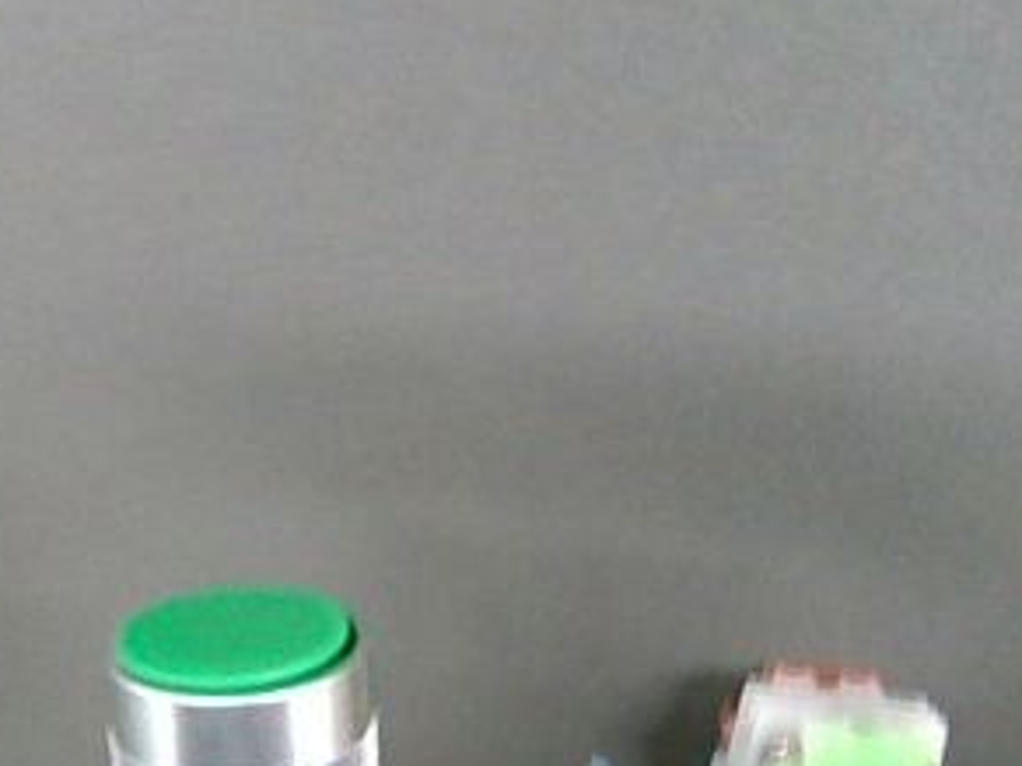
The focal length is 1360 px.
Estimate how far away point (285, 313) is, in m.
0.247
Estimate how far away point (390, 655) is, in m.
0.269
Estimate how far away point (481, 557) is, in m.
0.263
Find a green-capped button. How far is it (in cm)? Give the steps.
Location: (211, 641)
Opposite edges: (117, 640), (351, 640)
Span in pixels = 351 - 117 = 234 px
Real span ≈ 2.4 cm
Depth = focal length × real span / span in pixels = 1360 × 2.4 / 234 = 13.9 cm
